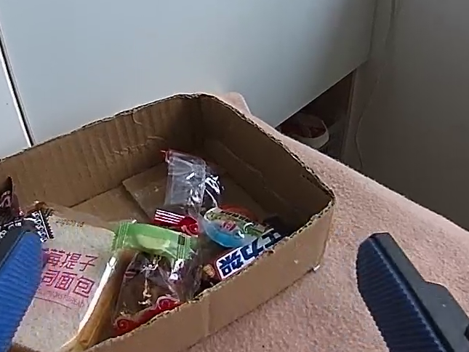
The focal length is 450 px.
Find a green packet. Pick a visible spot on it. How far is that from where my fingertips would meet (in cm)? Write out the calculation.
Where the fingertips would meet: pixel (199, 237), depth ~ 12.9 cm
Green packet: pixel (142, 237), depth ~ 26.3 cm
Ahead = object depth - fingertip depth = 26.3 - 12.9 = 13.4 cm
Right of the fingertips ~ -3.4 cm
Down from the fingertips ~ 3.8 cm
Distance = sqrt(ahead**2 + right**2 + down**2) = sqrt(13.4**2 + (-3.4)**2 + 3.8**2) = 14.3 cm
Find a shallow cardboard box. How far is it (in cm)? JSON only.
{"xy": [81, 168], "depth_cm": 34.7}
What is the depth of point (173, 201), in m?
0.306
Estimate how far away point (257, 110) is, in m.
0.601
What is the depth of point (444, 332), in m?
0.067
